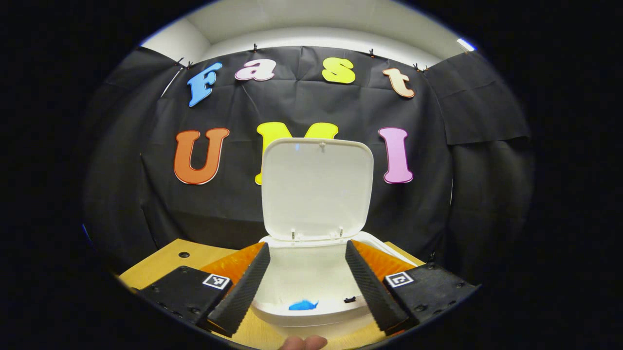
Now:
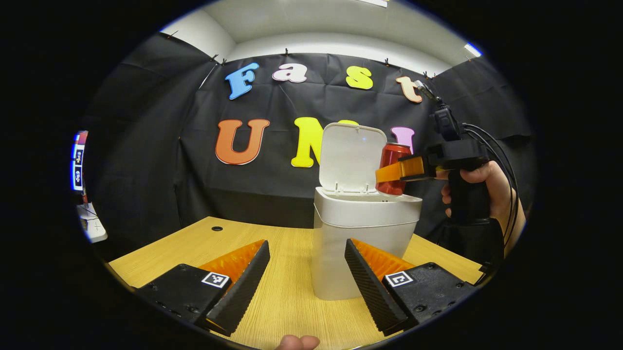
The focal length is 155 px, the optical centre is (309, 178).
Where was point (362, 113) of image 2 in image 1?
[342, 113]
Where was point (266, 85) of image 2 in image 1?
[228, 87]
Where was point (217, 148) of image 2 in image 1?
[176, 165]
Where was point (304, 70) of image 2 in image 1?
[273, 65]
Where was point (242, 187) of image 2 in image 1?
[204, 210]
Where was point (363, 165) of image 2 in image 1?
[334, 202]
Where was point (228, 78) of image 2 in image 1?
[189, 82]
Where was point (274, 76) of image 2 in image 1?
[237, 75]
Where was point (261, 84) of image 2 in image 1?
[223, 86]
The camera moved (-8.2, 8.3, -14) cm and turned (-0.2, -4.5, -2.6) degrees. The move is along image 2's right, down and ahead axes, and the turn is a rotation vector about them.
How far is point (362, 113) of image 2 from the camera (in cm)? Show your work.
In image 1: (342, 113)
Lens distortion: too large to triangulate
Depth by eye ~ 75.0 cm
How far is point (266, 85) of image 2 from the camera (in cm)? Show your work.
In image 1: (228, 87)
Lens distortion: too large to triangulate
Depth by eye ~ 71.9 cm
